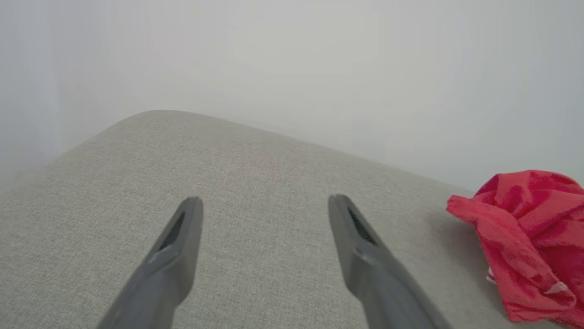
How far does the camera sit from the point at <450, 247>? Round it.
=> 34 cm
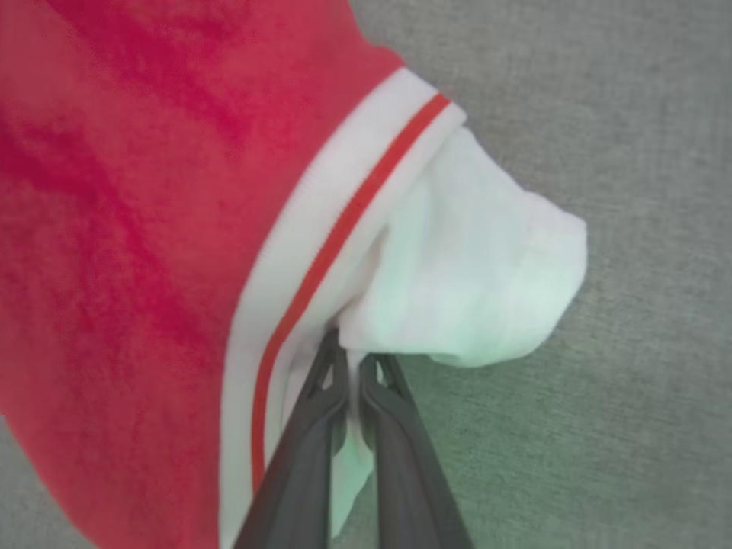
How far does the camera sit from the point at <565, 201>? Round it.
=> 12 cm
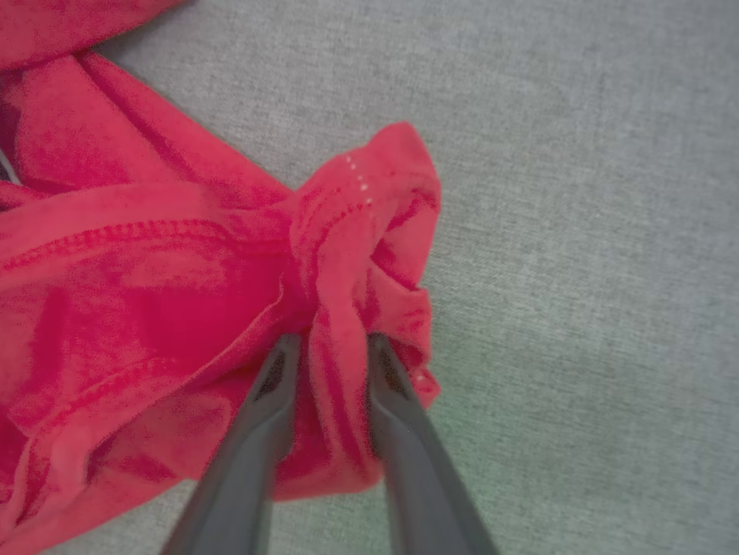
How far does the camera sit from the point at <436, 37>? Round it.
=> 14 cm
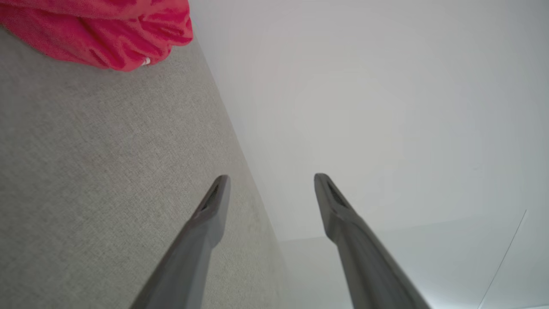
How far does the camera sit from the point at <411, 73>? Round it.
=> 51 cm
